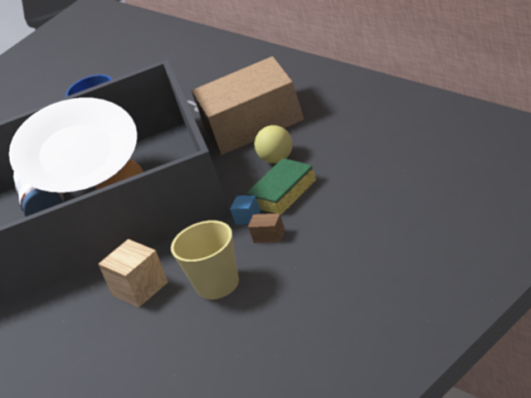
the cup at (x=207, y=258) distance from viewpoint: 2.2 m.
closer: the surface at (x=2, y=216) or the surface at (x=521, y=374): The surface at (x=2, y=216).
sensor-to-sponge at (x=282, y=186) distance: 2.4 m.
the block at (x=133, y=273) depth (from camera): 2.2 m.
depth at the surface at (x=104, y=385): 2.2 m.
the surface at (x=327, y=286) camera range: 2.2 m.
